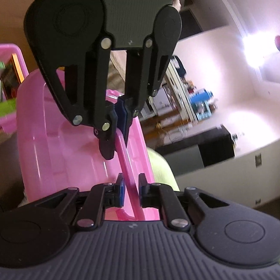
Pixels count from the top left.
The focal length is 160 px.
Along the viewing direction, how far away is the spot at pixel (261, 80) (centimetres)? 229.4 centimetres
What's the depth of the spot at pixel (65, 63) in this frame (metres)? 0.068 metres
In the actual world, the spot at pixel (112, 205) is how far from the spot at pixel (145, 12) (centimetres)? 12.6 centimetres
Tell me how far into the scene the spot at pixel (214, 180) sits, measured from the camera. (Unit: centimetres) 170.5 centimetres
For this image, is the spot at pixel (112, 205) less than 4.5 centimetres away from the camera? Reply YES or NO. NO
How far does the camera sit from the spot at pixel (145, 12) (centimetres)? 7.5 centimetres
